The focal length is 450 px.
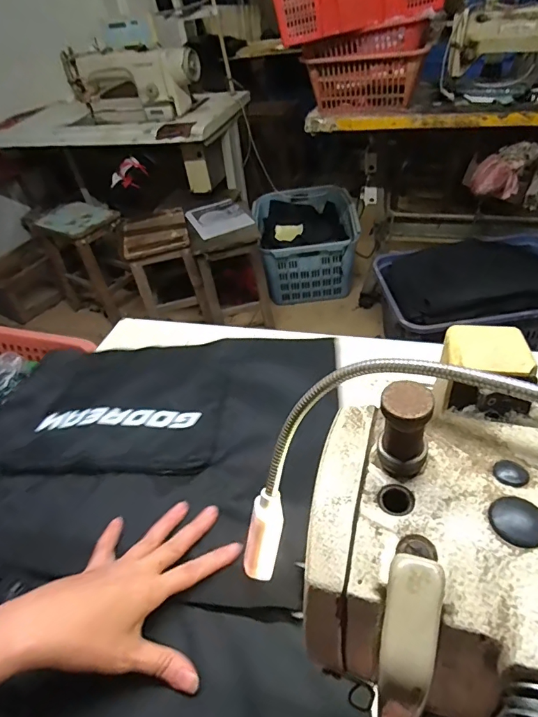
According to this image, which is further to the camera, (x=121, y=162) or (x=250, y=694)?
(x=121, y=162)

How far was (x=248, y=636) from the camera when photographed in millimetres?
325

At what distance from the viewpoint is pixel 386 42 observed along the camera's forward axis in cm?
116.8

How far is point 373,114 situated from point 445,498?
1.413 meters

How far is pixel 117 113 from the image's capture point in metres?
1.718

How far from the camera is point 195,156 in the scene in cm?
156.1

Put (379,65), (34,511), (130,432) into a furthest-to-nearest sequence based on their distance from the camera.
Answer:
(379,65) > (130,432) > (34,511)

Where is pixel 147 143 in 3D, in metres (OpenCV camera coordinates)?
(-0.416, -0.735, 1.531)

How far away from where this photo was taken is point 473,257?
50.46 inches

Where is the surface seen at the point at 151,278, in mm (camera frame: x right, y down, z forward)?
(-449, -305, 1716)

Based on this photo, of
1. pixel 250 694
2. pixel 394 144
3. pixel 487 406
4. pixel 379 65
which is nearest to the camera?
pixel 487 406

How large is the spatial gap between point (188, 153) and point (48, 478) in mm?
1394

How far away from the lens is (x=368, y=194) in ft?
5.612

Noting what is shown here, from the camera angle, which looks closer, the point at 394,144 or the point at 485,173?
the point at 485,173

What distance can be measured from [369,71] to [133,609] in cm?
141.0

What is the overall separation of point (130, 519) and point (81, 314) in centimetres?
172.1

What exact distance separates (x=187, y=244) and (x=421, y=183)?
145.7cm

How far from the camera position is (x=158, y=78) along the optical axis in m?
1.459

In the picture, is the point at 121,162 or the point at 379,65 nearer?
the point at 379,65

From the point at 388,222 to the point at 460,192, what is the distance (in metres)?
0.546

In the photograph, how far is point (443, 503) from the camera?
14.2 cm

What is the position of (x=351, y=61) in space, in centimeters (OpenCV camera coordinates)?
(22.9, -82.5, 124.2)

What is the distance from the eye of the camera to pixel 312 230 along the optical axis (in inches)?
80.34
